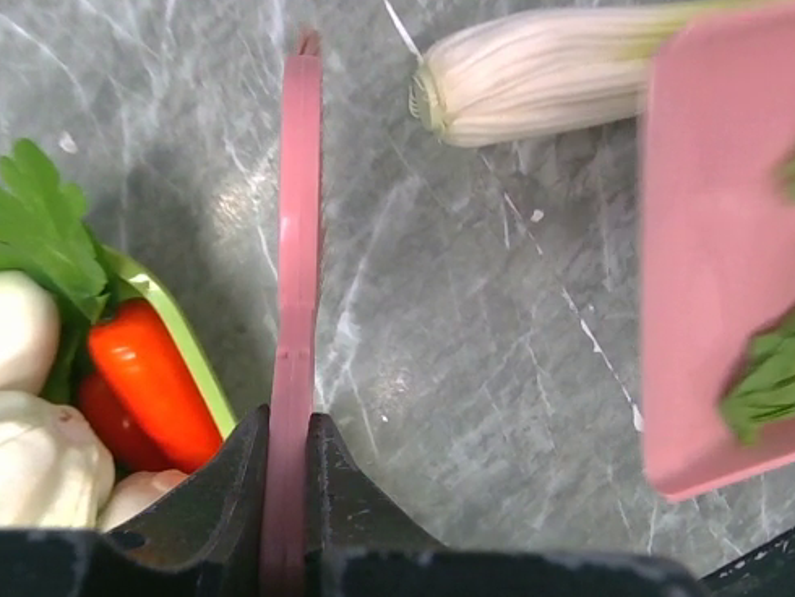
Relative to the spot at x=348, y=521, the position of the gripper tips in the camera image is higher.
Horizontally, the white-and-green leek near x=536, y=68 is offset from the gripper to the right.
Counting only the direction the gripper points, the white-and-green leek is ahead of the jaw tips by 0.207 metres.
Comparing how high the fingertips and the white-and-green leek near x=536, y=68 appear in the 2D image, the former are lower.
